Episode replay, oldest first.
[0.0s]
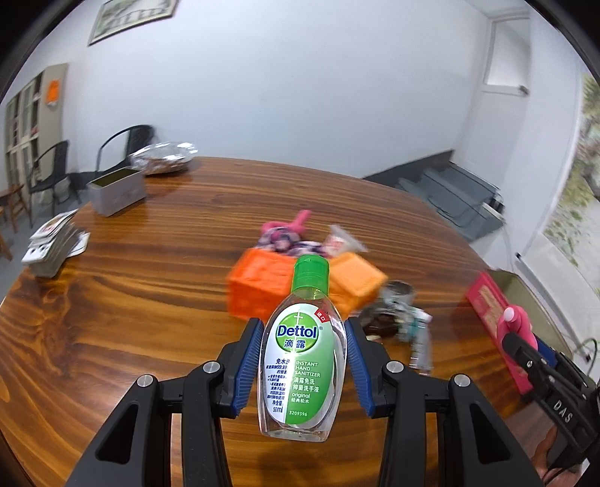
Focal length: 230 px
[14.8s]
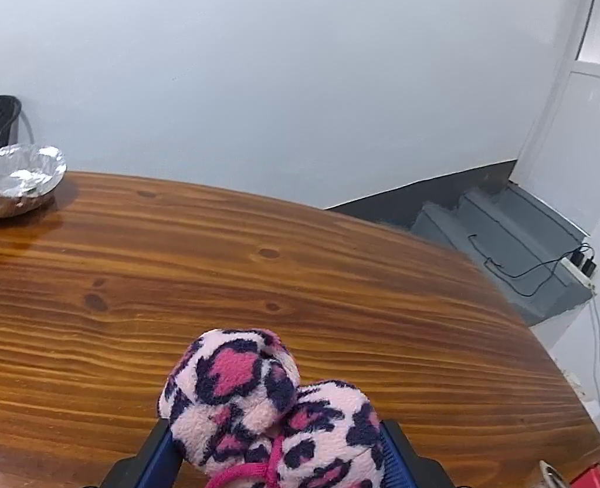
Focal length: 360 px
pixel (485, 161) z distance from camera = 183.8 centimetres.
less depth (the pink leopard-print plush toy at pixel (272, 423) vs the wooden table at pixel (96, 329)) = The pink leopard-print plush toy.
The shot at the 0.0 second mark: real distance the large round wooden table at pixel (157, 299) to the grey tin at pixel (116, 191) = 26.8 centimetres.
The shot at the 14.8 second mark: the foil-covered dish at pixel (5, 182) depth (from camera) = 42.9 centimetres.
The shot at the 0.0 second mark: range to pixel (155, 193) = 40.0 centimetres.
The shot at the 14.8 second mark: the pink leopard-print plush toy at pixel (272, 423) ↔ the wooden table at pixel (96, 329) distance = 22.8 centimetres.
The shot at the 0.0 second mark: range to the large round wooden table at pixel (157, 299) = 21.1 centimetres.
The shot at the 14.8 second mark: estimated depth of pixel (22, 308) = 24.7 centimetres.
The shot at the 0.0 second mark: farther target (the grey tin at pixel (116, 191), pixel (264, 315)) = The grey tin at pixel (116, 191).
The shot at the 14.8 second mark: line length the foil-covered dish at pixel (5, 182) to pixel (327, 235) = 53.0 centimetres.
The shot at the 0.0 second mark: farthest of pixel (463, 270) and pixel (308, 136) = Pixel (308, 136).
